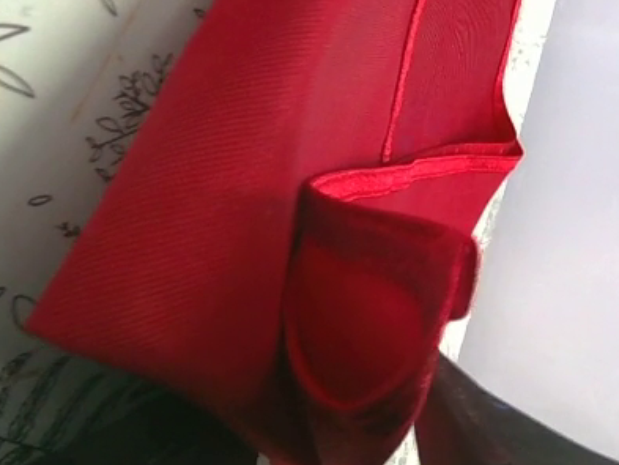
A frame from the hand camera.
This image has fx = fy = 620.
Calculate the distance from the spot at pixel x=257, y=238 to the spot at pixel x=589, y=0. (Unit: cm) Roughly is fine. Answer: About 49 centimeters.
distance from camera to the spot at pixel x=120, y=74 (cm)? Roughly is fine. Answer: About 9 centimeters.
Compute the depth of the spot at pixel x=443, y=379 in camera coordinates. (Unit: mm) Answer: About 112 millimeters.
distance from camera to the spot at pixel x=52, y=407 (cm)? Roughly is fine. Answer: About 9 centimeters.
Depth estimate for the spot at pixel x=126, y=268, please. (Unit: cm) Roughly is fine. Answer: About 8 centimeters.
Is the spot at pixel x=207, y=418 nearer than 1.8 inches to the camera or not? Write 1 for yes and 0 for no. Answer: 0
